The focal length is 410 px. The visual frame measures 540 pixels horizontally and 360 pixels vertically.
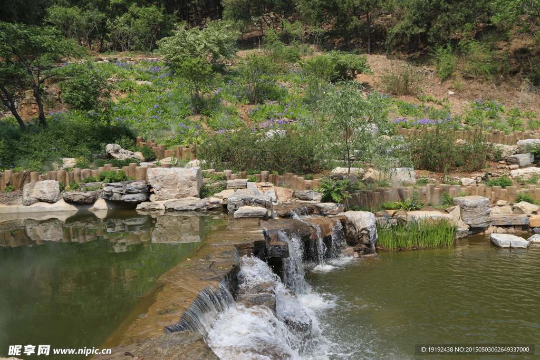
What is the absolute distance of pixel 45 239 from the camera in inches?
280

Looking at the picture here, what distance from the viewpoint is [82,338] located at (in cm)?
366

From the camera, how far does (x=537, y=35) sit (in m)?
18.7

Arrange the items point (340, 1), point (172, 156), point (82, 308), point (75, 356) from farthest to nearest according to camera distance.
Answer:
1. point (340, 1)
2. point (172, 156)
3. point (82, 308)
4. point (75, 356)

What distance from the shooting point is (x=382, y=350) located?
4.43 m

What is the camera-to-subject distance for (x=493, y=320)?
5094 millimetres

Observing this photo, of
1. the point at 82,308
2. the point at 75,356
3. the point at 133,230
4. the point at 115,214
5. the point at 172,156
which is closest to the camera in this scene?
the point at 75,356

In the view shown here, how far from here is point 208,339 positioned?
12.8ft

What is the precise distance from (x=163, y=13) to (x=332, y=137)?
24.3 metres

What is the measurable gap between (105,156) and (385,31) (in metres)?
20.1

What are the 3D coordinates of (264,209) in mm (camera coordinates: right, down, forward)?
(-100, 534, 7441)

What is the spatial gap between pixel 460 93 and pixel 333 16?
411 inches

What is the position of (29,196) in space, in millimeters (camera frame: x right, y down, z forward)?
(-5514, 387, 9422)

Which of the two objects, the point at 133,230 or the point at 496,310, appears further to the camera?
the point at 133,230

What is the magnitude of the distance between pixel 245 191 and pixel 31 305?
4595 mm

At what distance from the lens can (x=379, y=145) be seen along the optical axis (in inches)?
333

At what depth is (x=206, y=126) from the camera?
13953 mm

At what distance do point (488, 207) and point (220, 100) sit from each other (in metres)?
10.3

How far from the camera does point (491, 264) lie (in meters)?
7.00

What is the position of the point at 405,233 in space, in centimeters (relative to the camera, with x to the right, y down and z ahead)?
(265, 104, 806)

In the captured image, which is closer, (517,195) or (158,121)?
(517,195)

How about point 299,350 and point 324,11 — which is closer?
point 299,350

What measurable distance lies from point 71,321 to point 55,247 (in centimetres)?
304
